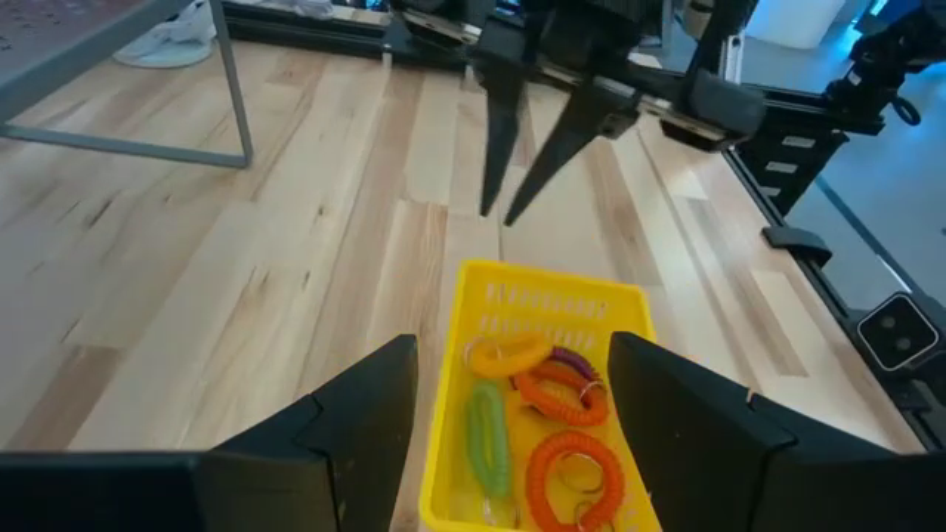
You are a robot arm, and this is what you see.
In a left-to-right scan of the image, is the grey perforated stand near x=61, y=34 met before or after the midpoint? Before
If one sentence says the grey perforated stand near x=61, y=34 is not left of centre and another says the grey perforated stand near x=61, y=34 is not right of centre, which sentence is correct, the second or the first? The second
